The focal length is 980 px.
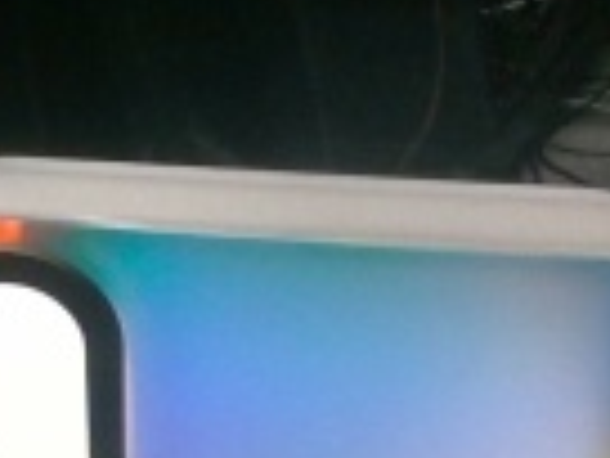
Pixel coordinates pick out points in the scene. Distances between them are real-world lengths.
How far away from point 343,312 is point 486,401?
14 millimetres

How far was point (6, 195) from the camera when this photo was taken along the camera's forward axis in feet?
0.224

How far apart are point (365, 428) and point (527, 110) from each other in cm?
185.1

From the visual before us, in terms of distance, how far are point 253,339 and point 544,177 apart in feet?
6.007

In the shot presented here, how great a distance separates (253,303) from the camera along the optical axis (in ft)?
0.235

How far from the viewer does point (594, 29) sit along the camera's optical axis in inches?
82.72

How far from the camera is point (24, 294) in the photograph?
7.0 centimetres

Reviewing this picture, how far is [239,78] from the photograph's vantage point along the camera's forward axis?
5.358ft

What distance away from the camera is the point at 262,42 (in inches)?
62.74

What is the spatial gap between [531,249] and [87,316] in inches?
1.28

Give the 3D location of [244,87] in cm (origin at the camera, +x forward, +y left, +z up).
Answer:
(163.8, 10.6, 23.0)

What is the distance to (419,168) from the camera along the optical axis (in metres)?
1.678

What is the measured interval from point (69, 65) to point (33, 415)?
1556 millimetres

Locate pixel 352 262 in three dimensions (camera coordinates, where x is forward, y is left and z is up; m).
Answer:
(0.071, -0.003, -0.003)

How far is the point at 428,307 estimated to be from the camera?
0.074m

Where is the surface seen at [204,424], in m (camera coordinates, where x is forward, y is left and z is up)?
(0.076, 0.008, -0.015)

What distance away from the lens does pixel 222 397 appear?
75 mm
